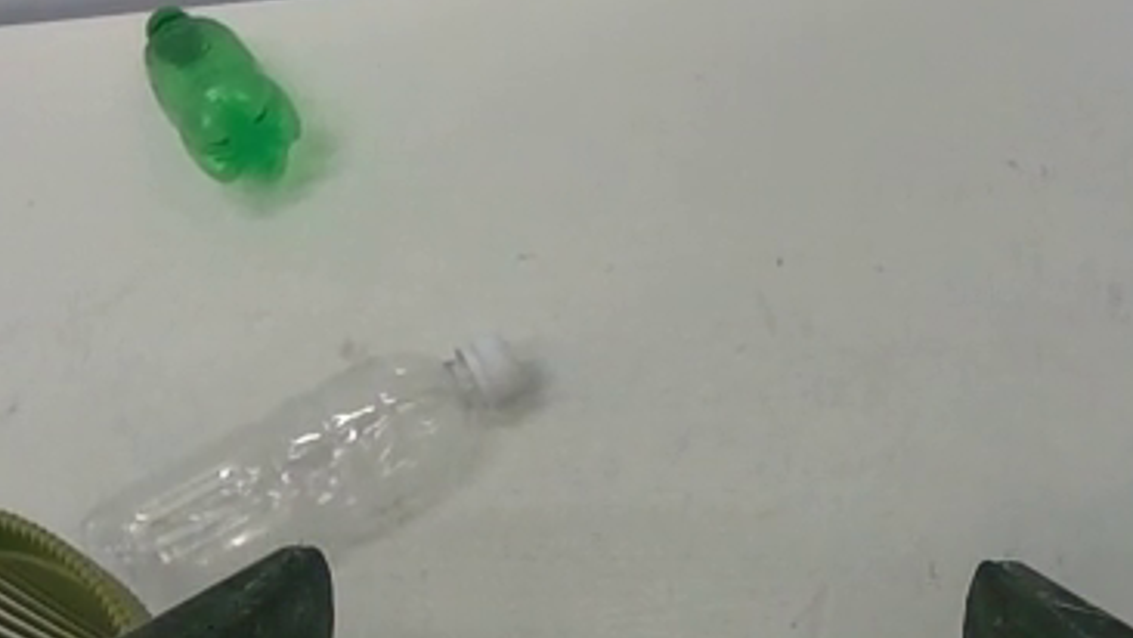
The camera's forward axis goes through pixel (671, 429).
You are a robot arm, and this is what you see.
How is the green bottle positioned relative to the camera? Give its x, y, z in inches, where the axes are x right, y down, z forward.
(-9.0, -6.4, 25.0)

